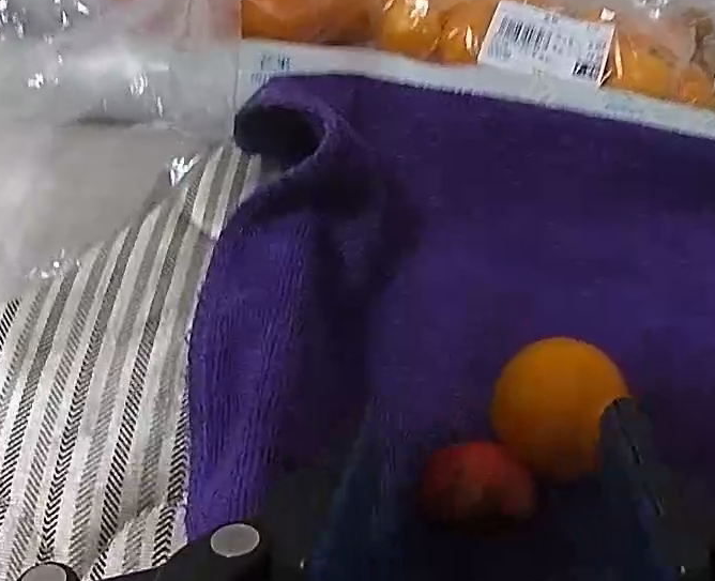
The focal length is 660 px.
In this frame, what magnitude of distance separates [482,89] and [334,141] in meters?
0.08

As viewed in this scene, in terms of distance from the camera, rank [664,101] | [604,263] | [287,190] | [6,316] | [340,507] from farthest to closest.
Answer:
[664,101]
[604,263]
[6,316]
[287,190]
[340,507]

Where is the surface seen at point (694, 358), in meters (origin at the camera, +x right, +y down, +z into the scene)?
(0.102, 0.023, 0.183)

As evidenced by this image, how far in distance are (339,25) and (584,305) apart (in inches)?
6.97

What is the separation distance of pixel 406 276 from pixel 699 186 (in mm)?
118

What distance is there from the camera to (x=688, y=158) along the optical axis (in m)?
0.22

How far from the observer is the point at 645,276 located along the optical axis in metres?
0.21

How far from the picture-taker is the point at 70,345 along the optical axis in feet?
0.59

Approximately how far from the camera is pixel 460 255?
207 mm

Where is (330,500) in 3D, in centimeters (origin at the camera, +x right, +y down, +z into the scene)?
(-0.5, 3.0, 9.2)

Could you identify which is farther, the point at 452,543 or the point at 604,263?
the point at 604,263

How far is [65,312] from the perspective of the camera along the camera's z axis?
18.7 cm

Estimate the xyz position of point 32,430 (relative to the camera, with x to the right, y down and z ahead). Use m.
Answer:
(-0.089, 0.038, 0.160)

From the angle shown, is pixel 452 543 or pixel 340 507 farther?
pixel 452 543

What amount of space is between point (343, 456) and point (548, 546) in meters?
0.07

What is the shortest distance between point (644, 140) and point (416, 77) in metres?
0.09

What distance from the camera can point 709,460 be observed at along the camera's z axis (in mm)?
159

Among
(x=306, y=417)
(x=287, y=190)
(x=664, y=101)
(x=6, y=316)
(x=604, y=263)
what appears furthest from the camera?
(x=664, y=101)

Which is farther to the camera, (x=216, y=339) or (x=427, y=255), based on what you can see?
(x=427, y=255)

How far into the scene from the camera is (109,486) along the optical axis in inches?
6.00

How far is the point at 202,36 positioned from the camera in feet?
0.69

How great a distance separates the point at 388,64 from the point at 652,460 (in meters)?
0.17

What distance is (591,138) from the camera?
0.706 ft
